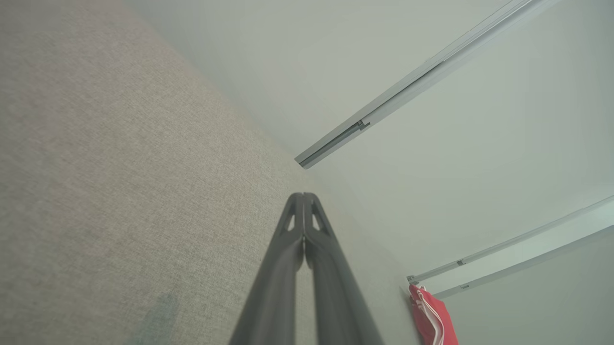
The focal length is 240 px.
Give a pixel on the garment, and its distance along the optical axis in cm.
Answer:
(431, 319), 46.2 cm

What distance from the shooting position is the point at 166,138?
0.701 feet

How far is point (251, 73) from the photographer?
58.4 cm

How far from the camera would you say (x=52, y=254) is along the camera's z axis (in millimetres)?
114

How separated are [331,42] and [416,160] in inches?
19.02

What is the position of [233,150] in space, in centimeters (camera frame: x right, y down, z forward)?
(-9.1, -4.1, 29.0)

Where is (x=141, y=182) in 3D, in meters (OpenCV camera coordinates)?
(-0.124, -0.001, 0.172)

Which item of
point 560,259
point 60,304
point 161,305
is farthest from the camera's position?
point 560,259

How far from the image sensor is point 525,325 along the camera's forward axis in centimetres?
102.7

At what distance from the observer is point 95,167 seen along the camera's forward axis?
0.152 m

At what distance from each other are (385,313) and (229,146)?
0.361 metres

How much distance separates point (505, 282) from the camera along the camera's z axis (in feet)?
3.693

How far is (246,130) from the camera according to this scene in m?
0.355

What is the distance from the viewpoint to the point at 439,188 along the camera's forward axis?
0.892 metres

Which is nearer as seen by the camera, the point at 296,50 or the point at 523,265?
the point at 296,50

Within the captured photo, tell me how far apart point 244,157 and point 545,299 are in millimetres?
1484

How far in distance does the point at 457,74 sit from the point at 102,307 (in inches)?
32.63

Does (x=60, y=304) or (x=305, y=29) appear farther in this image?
(x=305, y=29)
